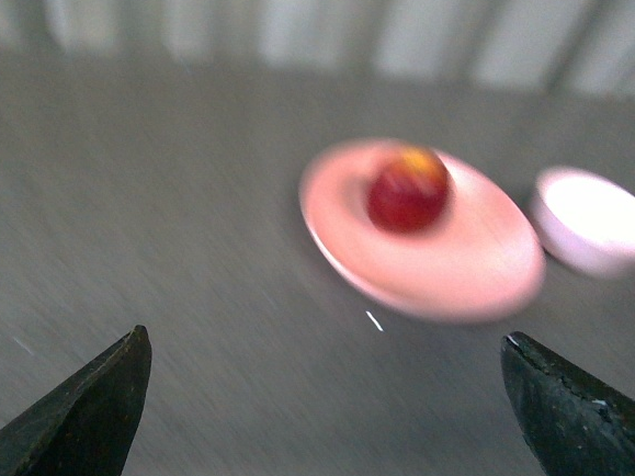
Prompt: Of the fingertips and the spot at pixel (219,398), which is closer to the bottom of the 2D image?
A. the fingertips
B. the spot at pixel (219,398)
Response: B

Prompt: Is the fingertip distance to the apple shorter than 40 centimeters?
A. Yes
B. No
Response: A

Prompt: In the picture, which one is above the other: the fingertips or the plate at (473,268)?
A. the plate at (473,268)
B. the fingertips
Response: A

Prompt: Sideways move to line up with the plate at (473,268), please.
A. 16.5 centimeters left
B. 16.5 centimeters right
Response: B

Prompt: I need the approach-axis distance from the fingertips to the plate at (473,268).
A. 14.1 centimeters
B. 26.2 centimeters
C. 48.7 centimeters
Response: B

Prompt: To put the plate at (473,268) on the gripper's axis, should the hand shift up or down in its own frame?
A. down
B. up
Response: A

